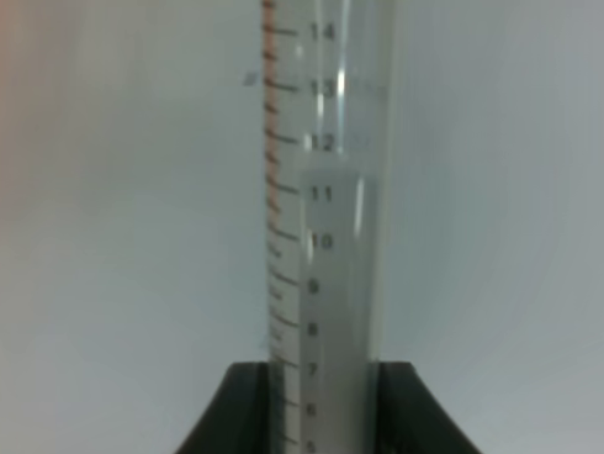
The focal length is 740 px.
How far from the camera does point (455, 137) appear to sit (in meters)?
0.366

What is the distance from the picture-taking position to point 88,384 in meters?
0.351

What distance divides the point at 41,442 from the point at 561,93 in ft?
0.986

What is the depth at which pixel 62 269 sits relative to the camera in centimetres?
35.2

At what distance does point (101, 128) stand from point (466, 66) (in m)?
0.180

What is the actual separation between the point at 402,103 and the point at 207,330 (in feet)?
0.477

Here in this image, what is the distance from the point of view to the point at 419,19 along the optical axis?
36.7cm

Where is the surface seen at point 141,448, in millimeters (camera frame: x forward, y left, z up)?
(351, 76, -104)

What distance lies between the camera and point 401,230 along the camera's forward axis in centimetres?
36.2

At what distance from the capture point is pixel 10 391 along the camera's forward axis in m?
0.349

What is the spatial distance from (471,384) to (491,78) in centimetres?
14.9

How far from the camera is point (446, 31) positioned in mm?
368

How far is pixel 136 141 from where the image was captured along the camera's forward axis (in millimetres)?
356

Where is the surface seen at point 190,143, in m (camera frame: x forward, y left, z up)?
(0.358, 0.054, 0.040)

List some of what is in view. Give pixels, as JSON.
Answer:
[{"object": "test tube", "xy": [323, 212]}]
